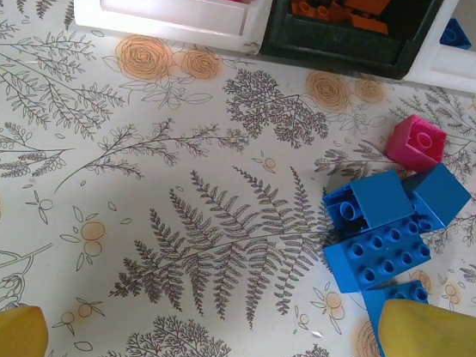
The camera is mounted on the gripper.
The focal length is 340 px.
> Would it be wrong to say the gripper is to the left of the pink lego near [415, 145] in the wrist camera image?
No.
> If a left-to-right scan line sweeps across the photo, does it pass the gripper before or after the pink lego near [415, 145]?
Before.
